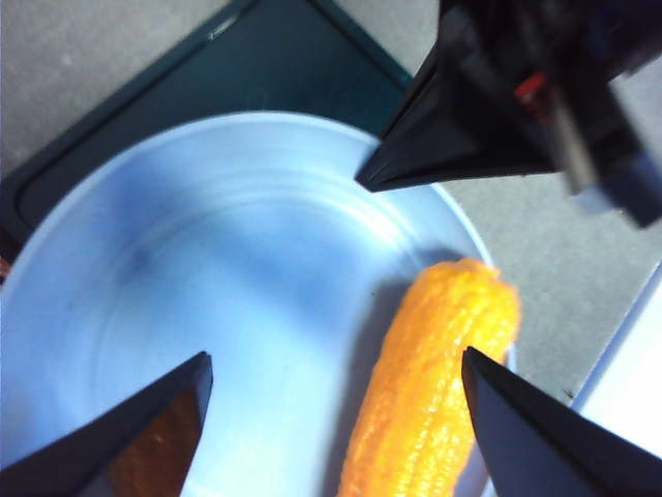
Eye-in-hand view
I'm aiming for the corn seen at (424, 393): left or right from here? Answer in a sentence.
With respect to the fingers, the corn seen at (424, 393) is located on the right.
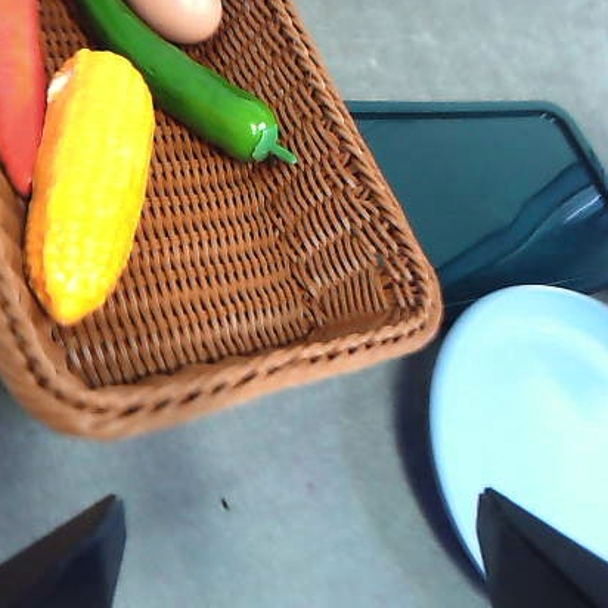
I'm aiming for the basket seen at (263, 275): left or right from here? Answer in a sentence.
With respect to the fingers, the basket seen at (263, 275) is located on the left.
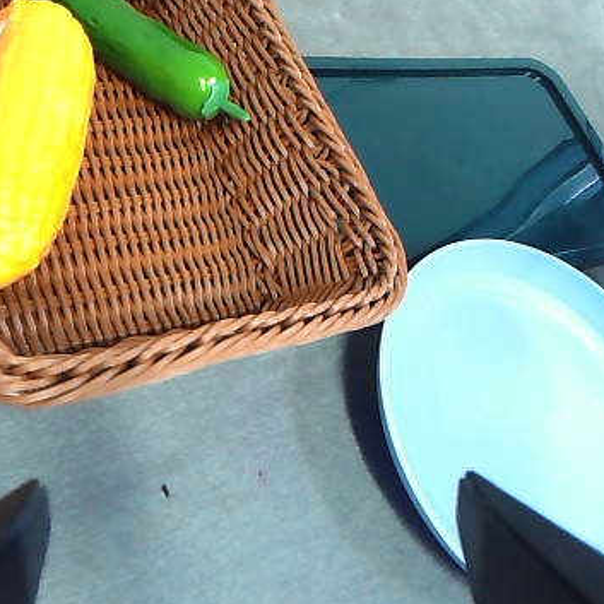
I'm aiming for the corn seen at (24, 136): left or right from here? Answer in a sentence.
With respect to the fingers, the corn seen at (24, 136) is located on the left.
